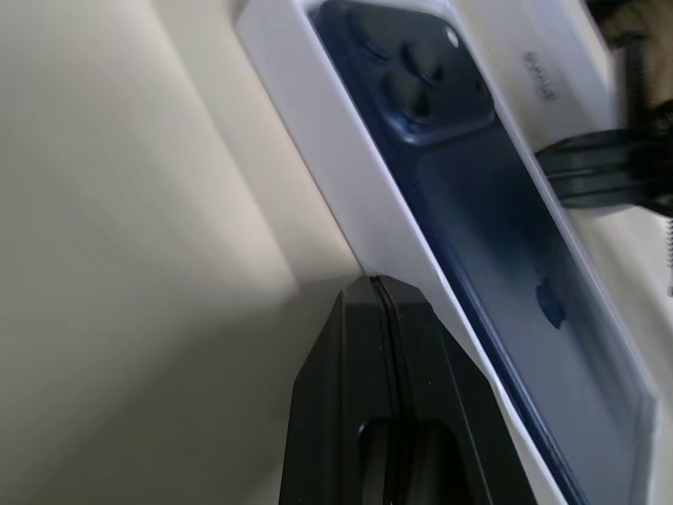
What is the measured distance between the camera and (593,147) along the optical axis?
17.3 cm

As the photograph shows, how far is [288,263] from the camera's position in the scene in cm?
9.2

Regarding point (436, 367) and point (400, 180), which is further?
point (400, 180)

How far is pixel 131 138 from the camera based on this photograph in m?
0.079

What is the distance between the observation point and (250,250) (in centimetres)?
8.9

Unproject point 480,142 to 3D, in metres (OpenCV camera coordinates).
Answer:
(0.041, -0.032, 0.121)

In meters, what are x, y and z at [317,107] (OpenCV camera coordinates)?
(-0.005, -0.033, 0.095)

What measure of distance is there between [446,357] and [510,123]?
0.363 ft

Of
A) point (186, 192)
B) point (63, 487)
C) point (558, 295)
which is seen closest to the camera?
point (63, 487)

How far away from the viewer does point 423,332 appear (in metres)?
0.069

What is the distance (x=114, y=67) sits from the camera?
3.23 inches

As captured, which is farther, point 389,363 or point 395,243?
point 395,243

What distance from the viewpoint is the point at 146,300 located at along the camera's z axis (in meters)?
0.072

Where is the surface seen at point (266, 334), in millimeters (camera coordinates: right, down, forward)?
(-15, 16, 84)

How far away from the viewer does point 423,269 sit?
3.68 inches

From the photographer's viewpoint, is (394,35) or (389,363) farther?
(394,35)

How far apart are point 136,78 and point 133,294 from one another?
4.6 cm

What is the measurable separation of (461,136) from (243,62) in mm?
60

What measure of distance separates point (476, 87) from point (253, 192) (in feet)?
0.278

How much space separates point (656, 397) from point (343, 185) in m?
0.160

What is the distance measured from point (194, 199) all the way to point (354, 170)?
0.117ft

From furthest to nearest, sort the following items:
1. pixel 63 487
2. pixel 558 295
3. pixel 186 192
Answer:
pixel 558 295 > pixel 186 192 > pixel 63 487

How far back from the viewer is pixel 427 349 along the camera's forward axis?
0.219ft
